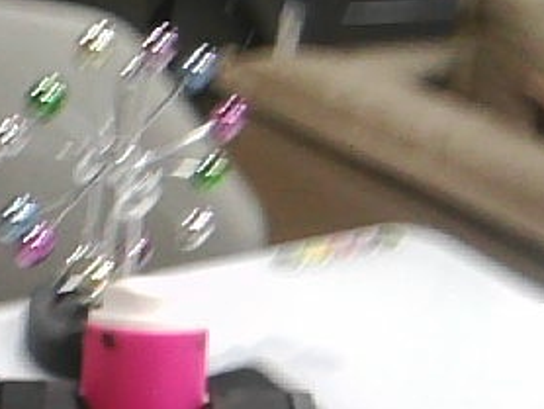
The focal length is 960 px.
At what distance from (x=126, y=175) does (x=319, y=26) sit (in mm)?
1295

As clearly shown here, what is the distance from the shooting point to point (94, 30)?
1.875ft

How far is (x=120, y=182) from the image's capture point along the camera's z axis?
59.2cm

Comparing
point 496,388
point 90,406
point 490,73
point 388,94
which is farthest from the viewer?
point 490,73

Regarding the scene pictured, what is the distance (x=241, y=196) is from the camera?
0.864m

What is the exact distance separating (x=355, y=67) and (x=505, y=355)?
0.978m

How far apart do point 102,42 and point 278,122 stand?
3.475ft

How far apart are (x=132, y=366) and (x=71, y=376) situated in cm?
52.4

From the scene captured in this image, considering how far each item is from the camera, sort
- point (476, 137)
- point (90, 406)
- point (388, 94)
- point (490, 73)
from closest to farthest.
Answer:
point (90, 406) < point (476, 137) < point (388, 94) < point (490, 73)

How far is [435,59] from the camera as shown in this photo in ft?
6.161

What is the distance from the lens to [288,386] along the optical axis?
64.7 centimetres

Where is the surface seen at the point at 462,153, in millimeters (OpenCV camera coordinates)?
(258, -69, 1369)

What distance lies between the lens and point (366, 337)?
0.725 m

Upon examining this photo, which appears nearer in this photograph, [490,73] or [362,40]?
[490,73]

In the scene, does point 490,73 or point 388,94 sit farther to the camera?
point 490,73

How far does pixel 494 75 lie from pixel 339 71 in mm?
265

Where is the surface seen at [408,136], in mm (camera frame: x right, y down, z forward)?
(194, -99, 1437)

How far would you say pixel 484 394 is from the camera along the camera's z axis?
2.216 feet

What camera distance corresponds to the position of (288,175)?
1597mm

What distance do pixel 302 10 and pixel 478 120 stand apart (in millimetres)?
533

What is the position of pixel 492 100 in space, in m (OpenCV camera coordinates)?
(0.362, -0.171, 1.676)

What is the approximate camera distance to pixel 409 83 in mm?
1650
